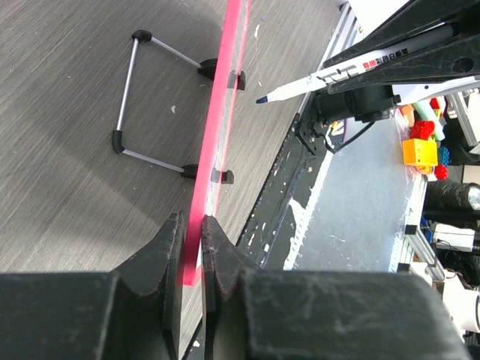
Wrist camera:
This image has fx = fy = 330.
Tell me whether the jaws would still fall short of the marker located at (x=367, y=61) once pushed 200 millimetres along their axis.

no

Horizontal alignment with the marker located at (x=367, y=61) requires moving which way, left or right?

right

